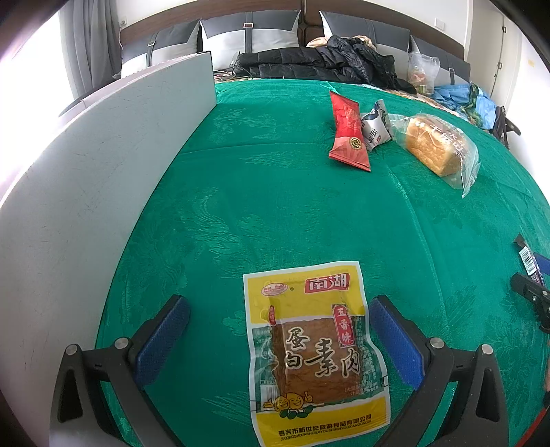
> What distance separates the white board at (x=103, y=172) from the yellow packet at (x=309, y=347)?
16.1cm.
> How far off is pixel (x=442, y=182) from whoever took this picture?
17.4cm.
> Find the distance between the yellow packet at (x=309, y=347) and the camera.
9.4cm.
